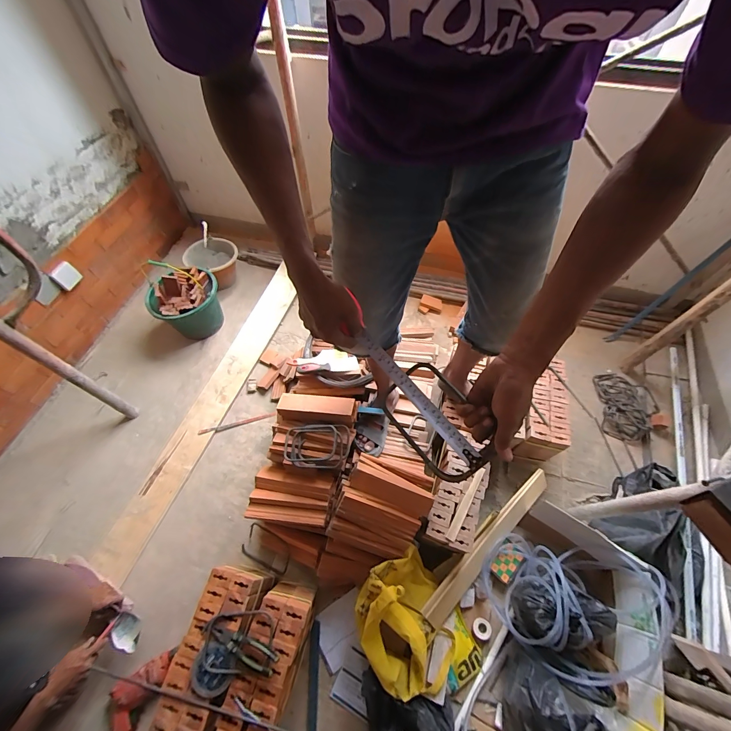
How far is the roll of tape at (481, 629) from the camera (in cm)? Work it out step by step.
Edge pixels: (481, 617), (481, 642)
Physical span across the line of sight ≈ 7.6 cm
Span in pixels = 642 - 617 = 25 px
Focal length ≈ 330 px
Distance from the camera = focal length * physical span / span in pixels = 330 * 7.6 / 25 = 100.3 cm
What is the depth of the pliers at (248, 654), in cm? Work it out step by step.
Edge pixels: (210, 632), (277, 660)
Physical span across the line of sight ≈ 17.7 cm
Span in pixels = sqrt((277 - 210)^2 + (660 - 632)^2) = 73 px
Distance from the camera = focal length * physical span / span in pixels = 330 * 17.7 / 73 = 80.0 cm
